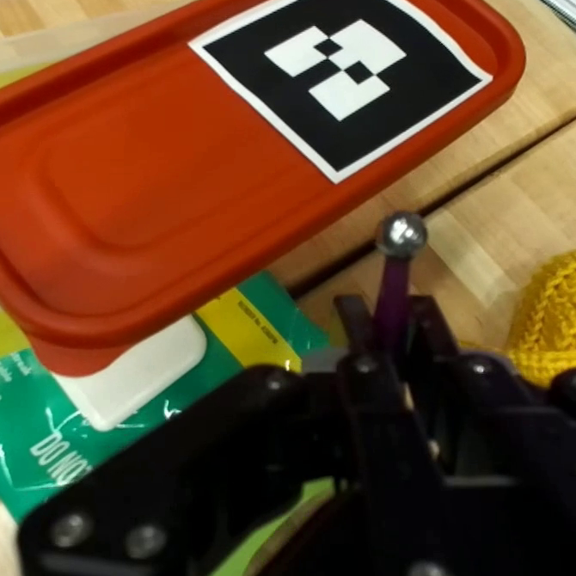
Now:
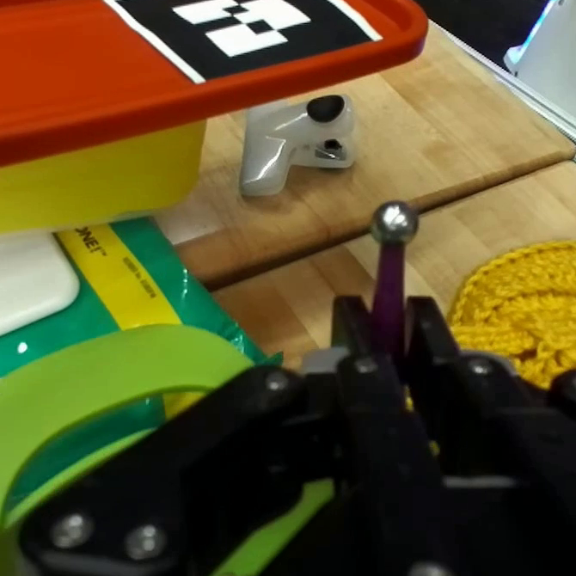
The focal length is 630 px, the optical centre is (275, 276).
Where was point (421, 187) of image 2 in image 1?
[478, 151]
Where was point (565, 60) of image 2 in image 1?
out of view
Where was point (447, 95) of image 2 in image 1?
hidden
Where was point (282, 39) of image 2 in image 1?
[384, 87]
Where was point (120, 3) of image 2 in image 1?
[210, 50]
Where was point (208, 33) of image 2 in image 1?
[311, 90]
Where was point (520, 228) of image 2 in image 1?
[574, 187]
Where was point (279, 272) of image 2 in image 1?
[359, 267]
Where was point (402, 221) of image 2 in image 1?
moved
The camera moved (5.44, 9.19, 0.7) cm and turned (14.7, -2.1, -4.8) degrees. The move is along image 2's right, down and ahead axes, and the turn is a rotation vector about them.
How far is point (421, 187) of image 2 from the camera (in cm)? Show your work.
Same point in image 1: (478, 151)
Lens distortion: small
With the camera's turn undone = (478, 151) rotated by (-14.7, 2.1, 4.8) degrees = (504, 332)
Disparity in y = 332 - 187 = 145 px
Pixels from centre = 332 - 276 = 56 px
Depth = (focal length × move down - pixels from centre × move ahead) / disparity = (630 × 9.19 - 56 × 0.7) / 145 = (5789.7 - 39.2) / 145 = 5750.5 / 145 = 39.7 cm
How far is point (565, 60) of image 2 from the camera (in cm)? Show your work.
Same point in image 1: out of view, so can't triangulate
Estimated depth ≈ 59.5 cm
